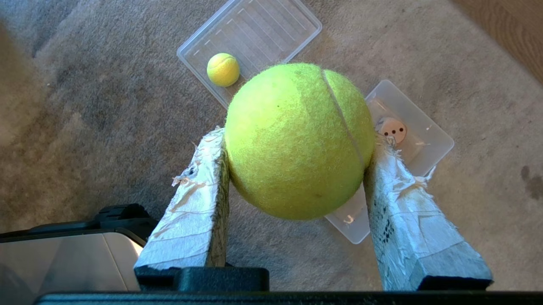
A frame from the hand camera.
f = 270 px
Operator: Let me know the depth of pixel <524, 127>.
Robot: 0.554 m
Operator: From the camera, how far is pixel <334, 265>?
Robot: 0.577 m
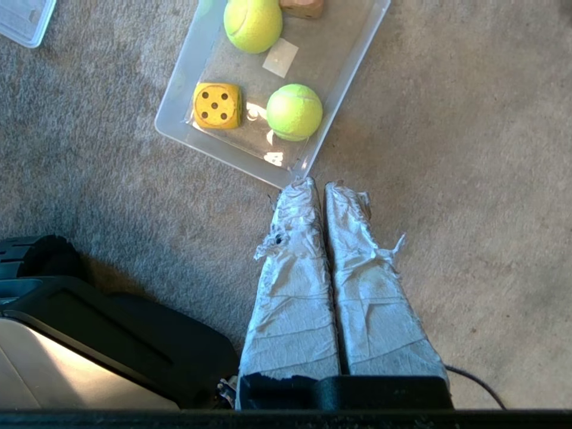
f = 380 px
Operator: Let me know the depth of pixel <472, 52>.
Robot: 0.467 m
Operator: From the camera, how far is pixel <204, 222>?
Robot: 0.522 m
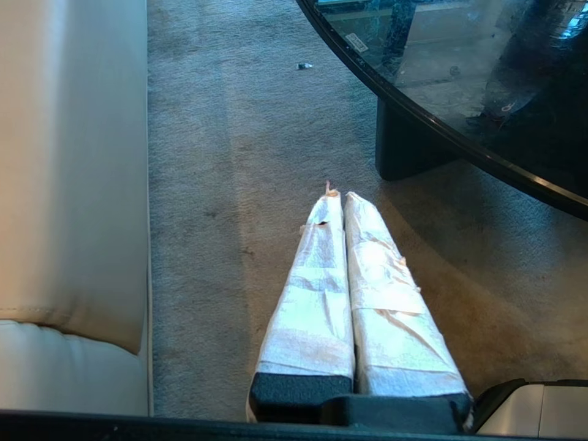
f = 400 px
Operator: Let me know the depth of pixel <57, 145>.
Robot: 0.361 m
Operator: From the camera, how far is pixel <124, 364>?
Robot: 0.433 m
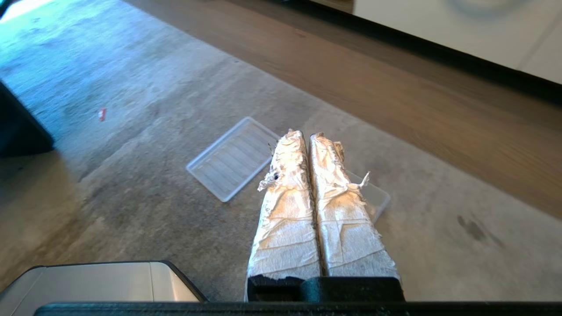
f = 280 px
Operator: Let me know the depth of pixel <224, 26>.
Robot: 1.308 m
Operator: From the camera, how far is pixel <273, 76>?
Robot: 1.074 m
